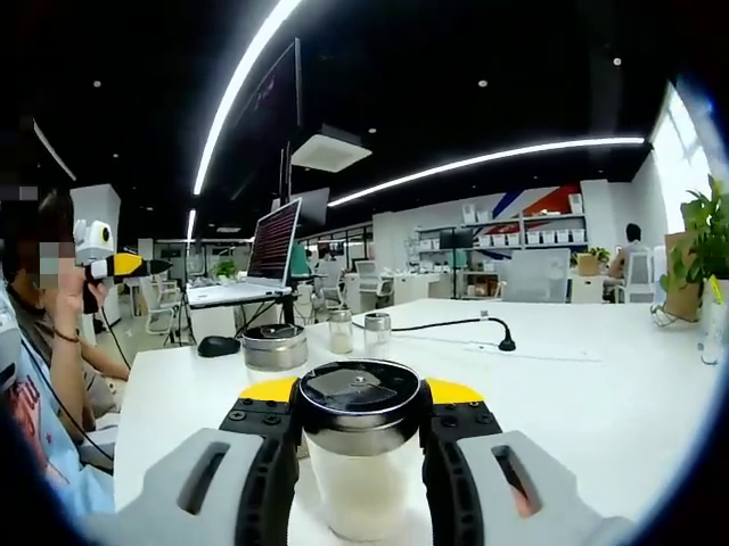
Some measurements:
Tell me how far into the scene the open laptop at (256, 262) sits, measured from the camera. Round it. Don't use digits. Answer: seventy-six centimetres
Tell me how far into the scene the spot at (351, 404) sits, measured from the camera. Round it. Don't use digits. Answer: eight centimetres
Tell me how far into the scene the wide brushed-metal lid at (361, 449) sits, measured from the camera. Round it. Don't use digits. Answer: seven centimetres
Tell me how far into the scene the spot at (285, 159) sits, measured from the camera. Round it. Don't use digits. Answer: seventy-five centimetres
Tell me how far into the scene the spot at (494, 348) sits, measured from the camera. Round it. Don't use digits. Answer: forty-one centimetres
Tell me how far into the scene the spot at (481, 255) sits, measured from the camera. Round it. Don't use digits. Answer: four hundred eighty centimetres
